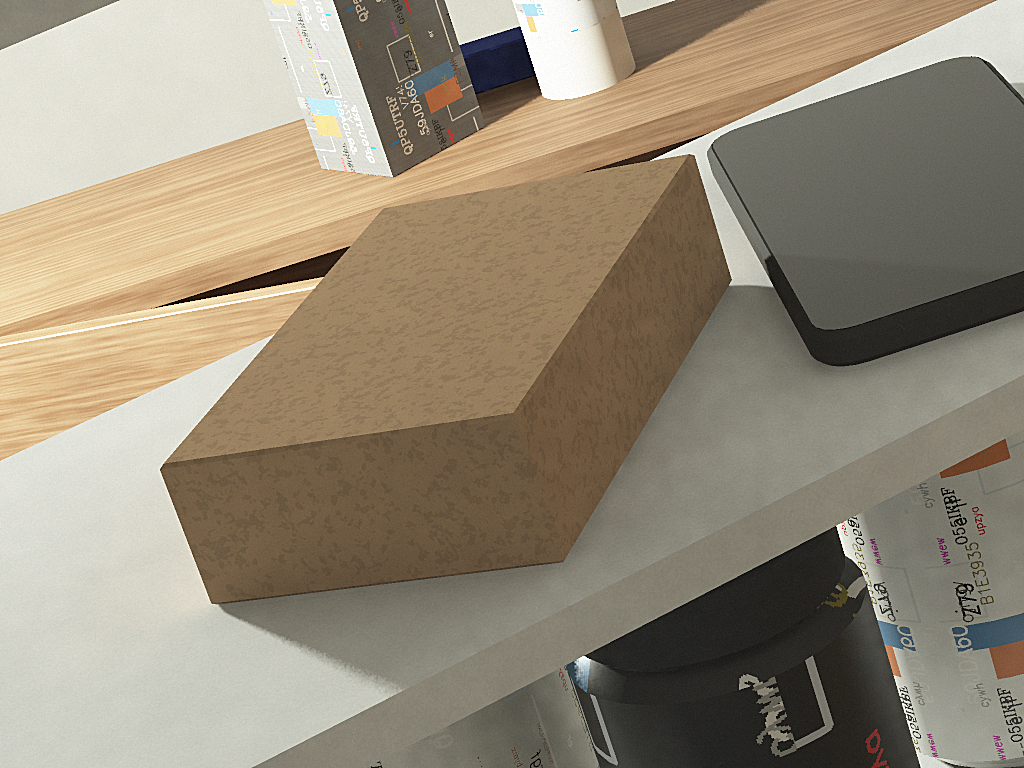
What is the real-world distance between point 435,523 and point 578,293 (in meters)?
0.061

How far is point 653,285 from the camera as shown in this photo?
2.131ft

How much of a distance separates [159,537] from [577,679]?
9.4 cm

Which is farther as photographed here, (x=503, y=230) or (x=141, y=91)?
(x=141, y=91)

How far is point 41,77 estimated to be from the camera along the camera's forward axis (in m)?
3.062

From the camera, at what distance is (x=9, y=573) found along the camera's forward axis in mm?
668

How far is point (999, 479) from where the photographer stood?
0.721m

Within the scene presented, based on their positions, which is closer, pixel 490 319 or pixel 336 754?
pixel 336 754

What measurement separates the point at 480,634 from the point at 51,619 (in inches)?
4.37

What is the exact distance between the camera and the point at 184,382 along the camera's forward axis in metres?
0.744

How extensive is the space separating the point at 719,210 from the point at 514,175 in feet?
3.513

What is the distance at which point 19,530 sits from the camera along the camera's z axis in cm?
68.9

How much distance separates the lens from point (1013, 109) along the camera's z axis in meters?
0.717

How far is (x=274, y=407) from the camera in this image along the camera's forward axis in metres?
0.618

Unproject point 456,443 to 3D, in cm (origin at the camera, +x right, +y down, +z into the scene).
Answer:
(-1.0, 1.1, 58.4)

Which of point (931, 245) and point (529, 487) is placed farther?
point (931, 245)

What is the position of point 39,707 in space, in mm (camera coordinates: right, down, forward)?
(-91, 63, 602)
